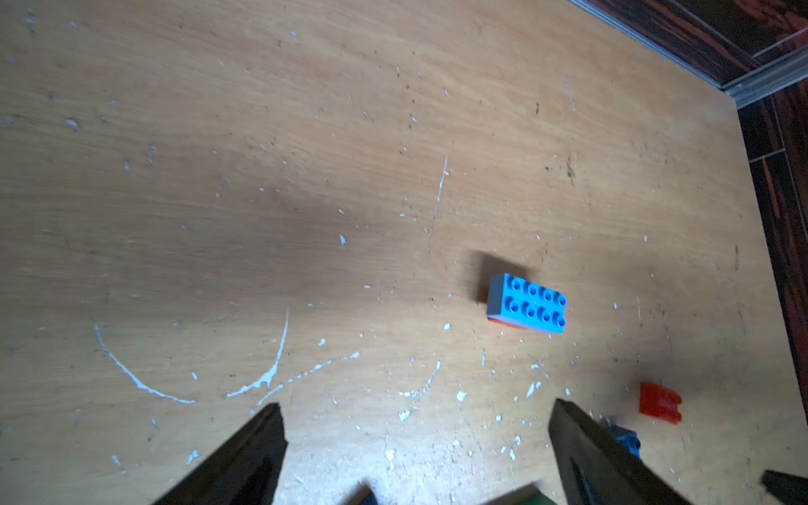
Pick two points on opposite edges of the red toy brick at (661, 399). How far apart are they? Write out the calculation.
Physical size ≈ 3.0 cm
Edges: (656, 417), (665, 388)
Apparent size = √((665 - 656)² + (417 - 388)²) = 30 px
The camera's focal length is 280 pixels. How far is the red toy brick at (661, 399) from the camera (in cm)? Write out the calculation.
Depth = focal length · physical size / apparent size = 280 · 3.0 / 30 = 28.0 cm
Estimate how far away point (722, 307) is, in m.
0.413
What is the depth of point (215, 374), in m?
0.174
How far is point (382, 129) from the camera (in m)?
0.248
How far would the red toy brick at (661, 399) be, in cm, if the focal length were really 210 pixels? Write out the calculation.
Depth = focal length · physical size / apparent size = 210 · 3.0 / 30 = 21.0 cm
